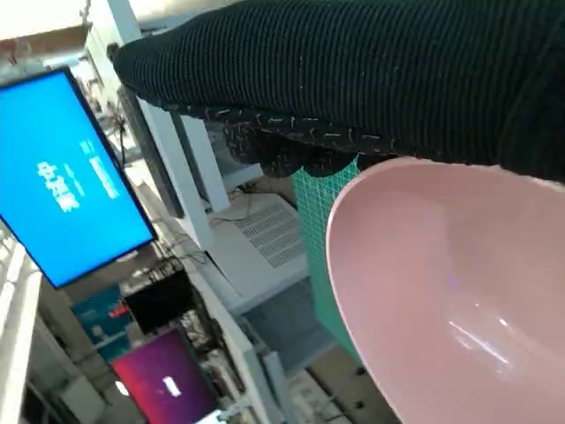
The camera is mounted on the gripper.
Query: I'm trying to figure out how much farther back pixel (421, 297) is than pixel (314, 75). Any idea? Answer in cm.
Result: 12.2
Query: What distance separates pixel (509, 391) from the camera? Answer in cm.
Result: 16.9
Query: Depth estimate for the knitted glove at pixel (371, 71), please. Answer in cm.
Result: 6.0
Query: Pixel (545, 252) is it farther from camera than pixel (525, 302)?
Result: no
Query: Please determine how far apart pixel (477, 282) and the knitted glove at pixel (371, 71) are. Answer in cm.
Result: 15.3
